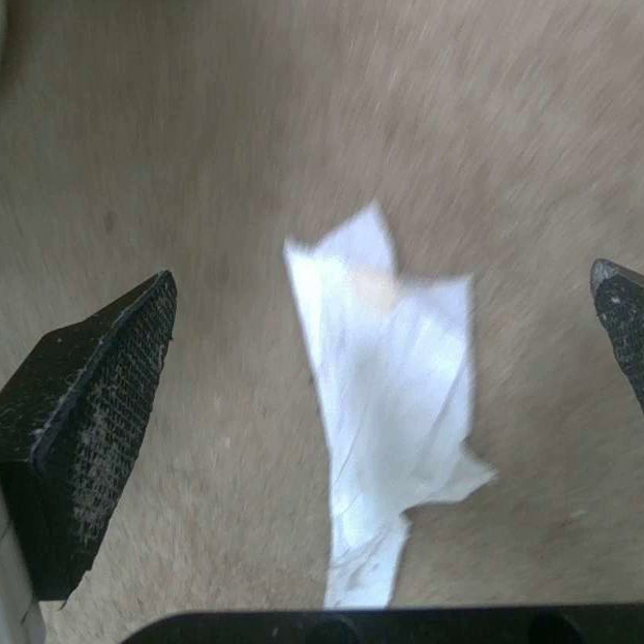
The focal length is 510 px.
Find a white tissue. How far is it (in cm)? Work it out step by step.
Location: (387, 340)
Endpoints: (321, 411), (470, 394)
Apparent size = √((470 − 321)² + (411 − 394)²) = 150 px
Physical size ≈ 6.9 cm
Distance = focal length × physical size / apparent size = 510 × 6.9 / 150 = 23.5 cm
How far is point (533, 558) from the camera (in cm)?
22.1
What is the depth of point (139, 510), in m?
0.244
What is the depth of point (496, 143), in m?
0.247
